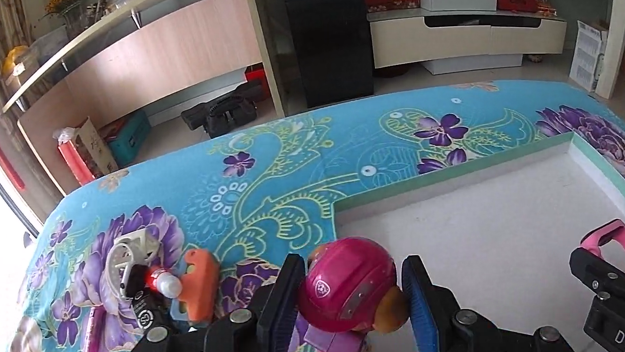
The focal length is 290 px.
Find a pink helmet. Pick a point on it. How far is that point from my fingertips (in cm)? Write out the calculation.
Where the fingertips would meet: at (349, 260), depth ≈ 13.1 cm
Pink helmet: at (351, 273), depth ≈ 9.3 cm
Ahead = object depth - fingertip depth = 9.3 - 13.1 = -3.8 cm
Right of the fingertips ≈ 0.1 cm
Down from the fingertips ≈ -0.6 cm
Distance = √(ahead² + right² + down²) = √((-3.8)² + 0.1² + (-0.6)²) = 3.8 cm
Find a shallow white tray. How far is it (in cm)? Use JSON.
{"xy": [494, 226], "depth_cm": 22.6}
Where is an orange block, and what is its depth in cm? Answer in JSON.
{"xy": [200, 281], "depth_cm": 20.7}
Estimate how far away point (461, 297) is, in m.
0.188
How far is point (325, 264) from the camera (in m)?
0.096
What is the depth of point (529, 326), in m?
0.159
